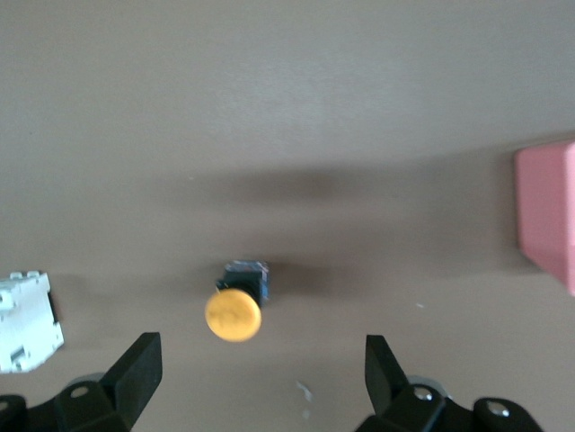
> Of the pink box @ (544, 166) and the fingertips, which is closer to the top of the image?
The pink box @ (544, 166) is nearer the top of the image than the fingertips.
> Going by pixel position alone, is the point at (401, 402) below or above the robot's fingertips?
In the shot, the point at (401, 402) is below the robot's fingertips.
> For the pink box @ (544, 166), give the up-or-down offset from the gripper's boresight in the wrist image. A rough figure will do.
86 mm up in the tool frame.
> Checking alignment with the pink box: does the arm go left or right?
For the pink box, it's right.
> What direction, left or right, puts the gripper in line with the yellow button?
Left, I think.
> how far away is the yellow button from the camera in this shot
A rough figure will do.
It's 247 mm away.
